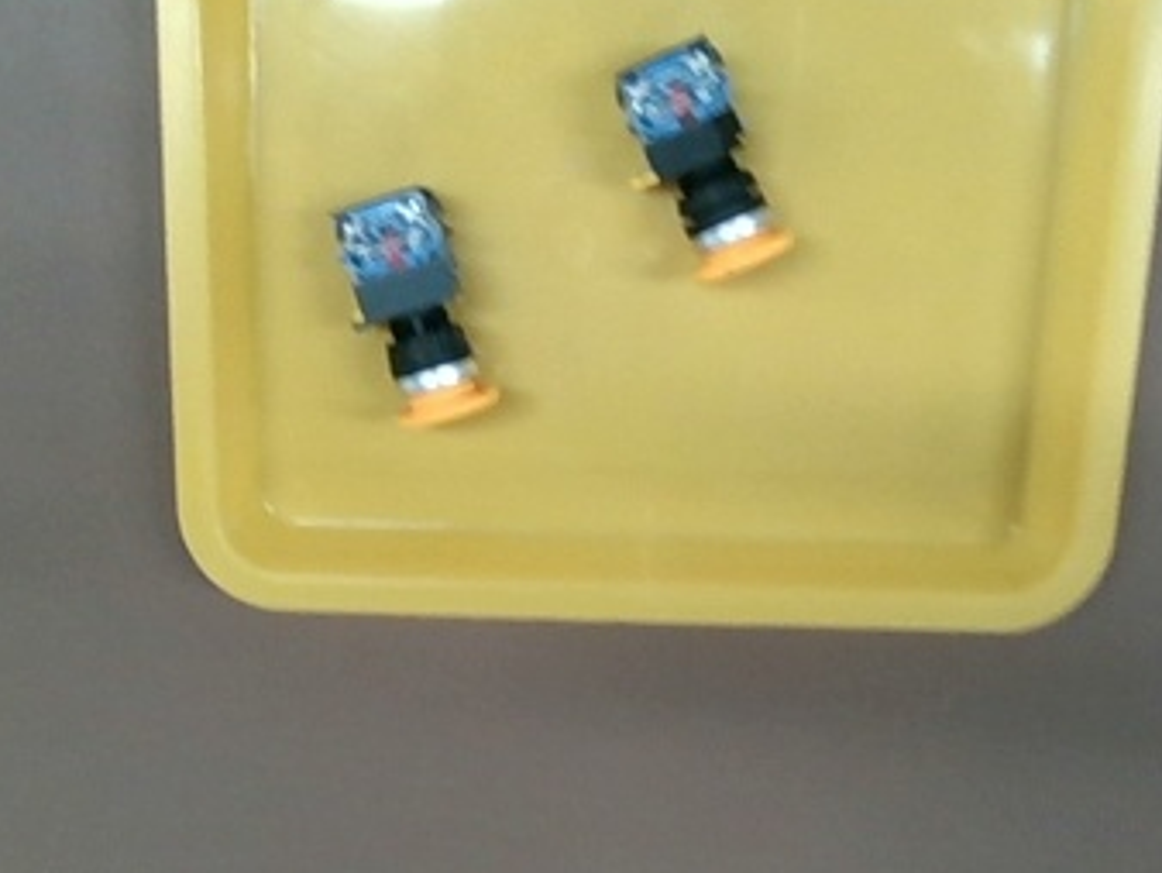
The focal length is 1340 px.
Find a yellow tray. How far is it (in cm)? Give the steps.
Location: (864, 431)
Edge pixels: (165, 213), (1151, 242)
Span in pixels = √((1151 - 165)² + (242 - 213)²) = 986 px
Actual span ≈ 33.5 cm
Depth = focal length · actual span / span in pixels = 1340 · 33.5 / 986 = 45.5 cm
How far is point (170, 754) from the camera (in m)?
0.521
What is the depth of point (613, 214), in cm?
47.2
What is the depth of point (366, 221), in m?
0.446
